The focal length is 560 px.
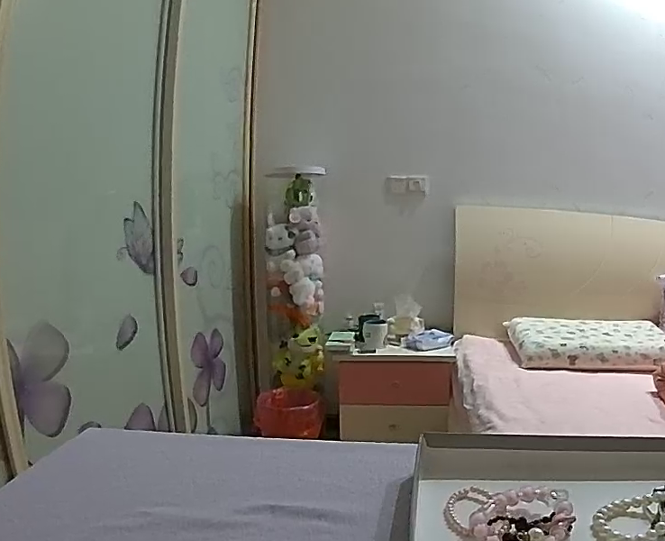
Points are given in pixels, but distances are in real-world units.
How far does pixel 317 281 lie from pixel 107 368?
3.654 feet

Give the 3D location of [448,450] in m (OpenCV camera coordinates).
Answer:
(0.098, 0.152, 0.449)

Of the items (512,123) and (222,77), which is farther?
(512,123)

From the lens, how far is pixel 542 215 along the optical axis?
2.214 m

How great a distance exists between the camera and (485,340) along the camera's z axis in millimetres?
2226

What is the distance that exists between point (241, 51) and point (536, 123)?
1.286 m

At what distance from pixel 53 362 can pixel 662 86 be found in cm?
256.9

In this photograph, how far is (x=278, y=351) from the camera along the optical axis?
2281mm

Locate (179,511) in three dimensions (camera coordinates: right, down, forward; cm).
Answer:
(-12.4, 17.9, 39.1)

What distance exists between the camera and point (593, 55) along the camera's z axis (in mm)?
2197

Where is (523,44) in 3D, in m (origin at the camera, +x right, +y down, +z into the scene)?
(0.793, -1.044, 2.242)

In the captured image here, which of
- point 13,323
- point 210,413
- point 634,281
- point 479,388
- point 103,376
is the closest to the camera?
point 13,323

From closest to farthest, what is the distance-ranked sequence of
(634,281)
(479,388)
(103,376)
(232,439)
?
(232,439) → (103,376) → (479,388) → (634,281)

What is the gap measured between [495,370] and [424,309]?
1.961ft

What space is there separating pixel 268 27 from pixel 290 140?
0.568 meters

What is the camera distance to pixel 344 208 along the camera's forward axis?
7.841 feet

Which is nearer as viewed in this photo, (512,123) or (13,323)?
(13,323)

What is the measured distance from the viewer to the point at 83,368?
116.8cm

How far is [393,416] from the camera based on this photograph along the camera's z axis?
2.057 metres

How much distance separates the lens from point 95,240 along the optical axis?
1247 mm

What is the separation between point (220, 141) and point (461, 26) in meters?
1.154

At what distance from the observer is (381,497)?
0.409m
